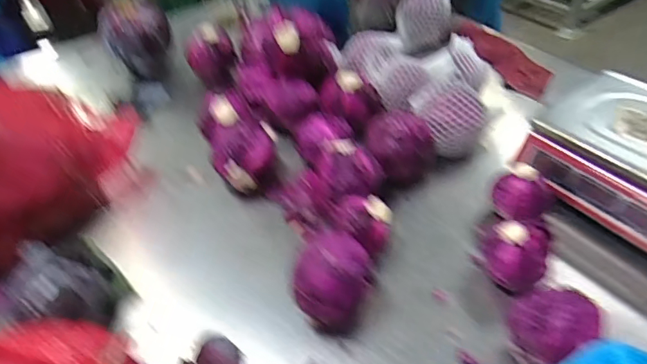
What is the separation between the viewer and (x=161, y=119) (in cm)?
105.9

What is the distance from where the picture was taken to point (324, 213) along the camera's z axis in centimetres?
78.3

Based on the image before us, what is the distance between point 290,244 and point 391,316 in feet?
0.656

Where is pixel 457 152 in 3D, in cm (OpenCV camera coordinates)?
(24.0, -5.4, 83.3)

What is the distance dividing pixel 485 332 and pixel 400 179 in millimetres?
296

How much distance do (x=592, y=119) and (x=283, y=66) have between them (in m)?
0.571

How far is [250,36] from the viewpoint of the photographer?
1.094 m

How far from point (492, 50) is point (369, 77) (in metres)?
0.409

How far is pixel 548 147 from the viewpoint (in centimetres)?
74.8

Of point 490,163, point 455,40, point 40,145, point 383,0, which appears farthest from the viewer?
point 383,0

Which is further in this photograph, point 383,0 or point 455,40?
point 383,0

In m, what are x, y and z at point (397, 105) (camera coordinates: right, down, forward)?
(0.144, -0.148, 0.901)

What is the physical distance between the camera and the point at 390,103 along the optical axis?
2.973ft

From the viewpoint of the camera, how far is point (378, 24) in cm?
123.2

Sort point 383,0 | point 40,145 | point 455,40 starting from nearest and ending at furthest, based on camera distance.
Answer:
point 40,145 < point 455,40 < point 383,0

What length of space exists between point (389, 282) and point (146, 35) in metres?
0.852

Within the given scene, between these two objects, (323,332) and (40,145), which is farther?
(40,145)

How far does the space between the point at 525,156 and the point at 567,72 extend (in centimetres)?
35.4

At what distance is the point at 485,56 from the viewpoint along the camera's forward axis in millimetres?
1140

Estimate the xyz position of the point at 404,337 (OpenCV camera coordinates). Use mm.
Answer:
(107, 206, 619)

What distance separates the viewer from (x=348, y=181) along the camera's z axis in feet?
2.374

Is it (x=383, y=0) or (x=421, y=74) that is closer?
(x=421, y=74)

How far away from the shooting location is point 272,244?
74.5 cm
